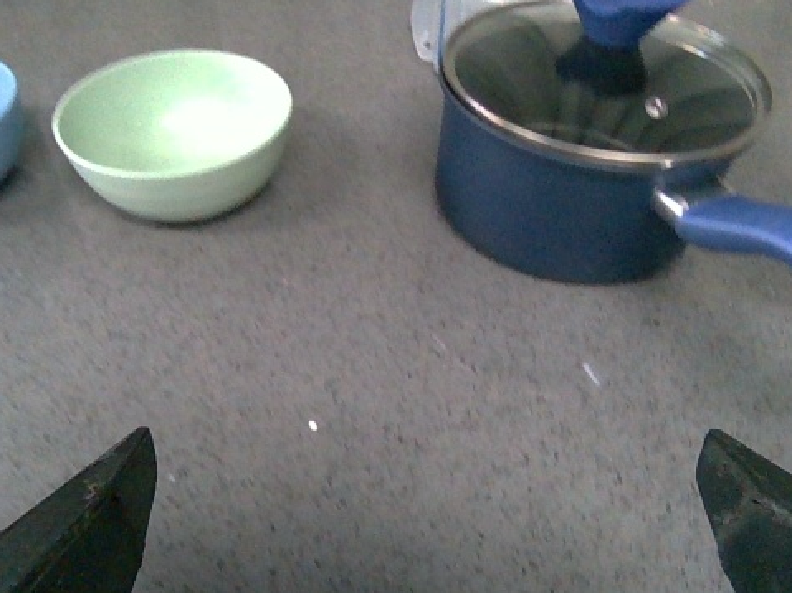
**Question:** How far does the hand need to go straight ahead to be even with the green bowl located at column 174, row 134 (inches)? Return JSON.
**Answer:** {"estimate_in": 13.8}

**Question:** Does the end effector need a leftward or rightward shift to align with the green bowl? Return JSON.
**Answer:** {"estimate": "left"}

